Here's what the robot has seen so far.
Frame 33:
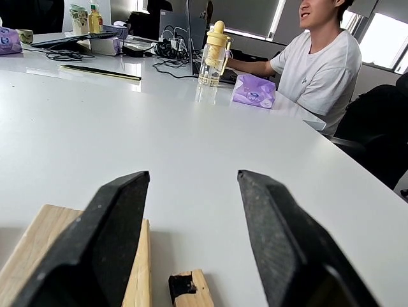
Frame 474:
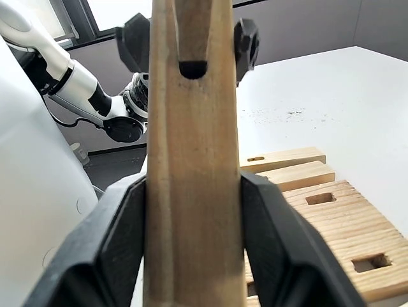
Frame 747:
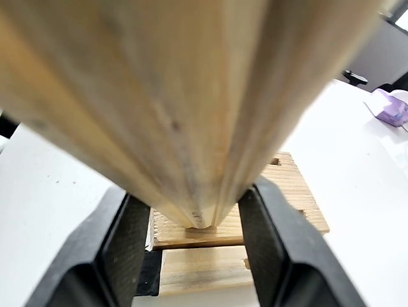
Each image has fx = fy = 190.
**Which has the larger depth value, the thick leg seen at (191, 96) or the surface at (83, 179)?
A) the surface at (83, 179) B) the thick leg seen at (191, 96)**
A) the surface at (83, 179)

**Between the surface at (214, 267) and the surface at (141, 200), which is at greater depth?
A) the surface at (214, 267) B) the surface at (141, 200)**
A) the surface at (214, 267)

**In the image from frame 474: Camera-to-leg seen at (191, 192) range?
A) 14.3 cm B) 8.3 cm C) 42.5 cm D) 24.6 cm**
B) 8.3 cm

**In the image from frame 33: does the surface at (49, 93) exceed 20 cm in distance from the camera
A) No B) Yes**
B) Yes

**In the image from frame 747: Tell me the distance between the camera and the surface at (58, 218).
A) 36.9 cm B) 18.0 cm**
B) 18.0 cm

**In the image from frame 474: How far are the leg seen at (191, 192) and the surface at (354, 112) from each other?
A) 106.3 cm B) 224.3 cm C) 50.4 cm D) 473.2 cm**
C) 50.4 cm

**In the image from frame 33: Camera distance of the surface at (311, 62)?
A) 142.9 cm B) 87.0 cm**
B) 87.0 cm

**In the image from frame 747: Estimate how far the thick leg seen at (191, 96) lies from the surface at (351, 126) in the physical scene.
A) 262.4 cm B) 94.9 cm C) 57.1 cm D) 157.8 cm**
C) 57.1 cm

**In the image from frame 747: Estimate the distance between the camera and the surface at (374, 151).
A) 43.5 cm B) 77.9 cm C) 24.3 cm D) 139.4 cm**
A) 43.5 cm

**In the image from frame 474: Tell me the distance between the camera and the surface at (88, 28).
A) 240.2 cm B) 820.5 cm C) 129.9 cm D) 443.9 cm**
C) 129.9 cm

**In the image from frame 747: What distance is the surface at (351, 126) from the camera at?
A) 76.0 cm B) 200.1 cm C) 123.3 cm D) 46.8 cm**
D) 46.8 cm

